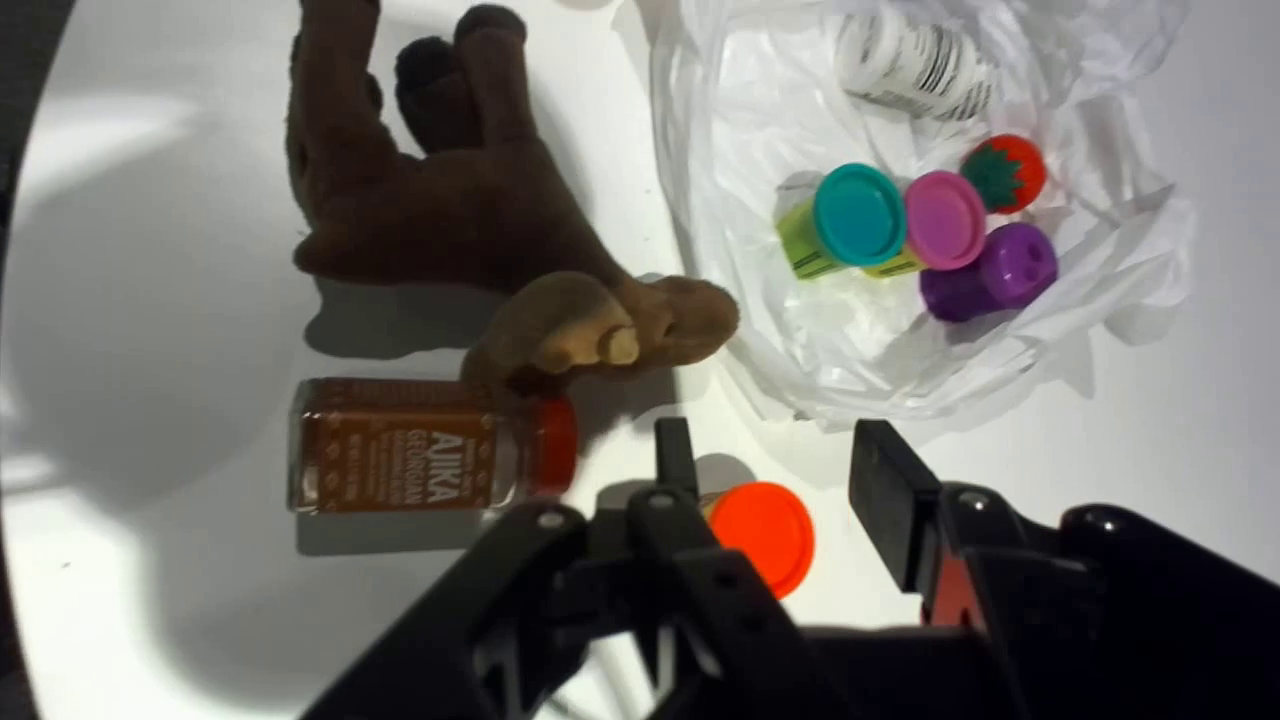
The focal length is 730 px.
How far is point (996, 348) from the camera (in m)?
0.360
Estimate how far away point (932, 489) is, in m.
0.132
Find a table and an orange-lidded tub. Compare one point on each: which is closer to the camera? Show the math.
Table: pixel (1220, 420), depth ≈ 52.7 cm
Orange-lidded tub: pixel (768, 540), depth ≈ 31.9 cm
Depths: 31.9 < 52.7
Closer to the camera: orange-lidded tub
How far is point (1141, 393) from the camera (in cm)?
49.7
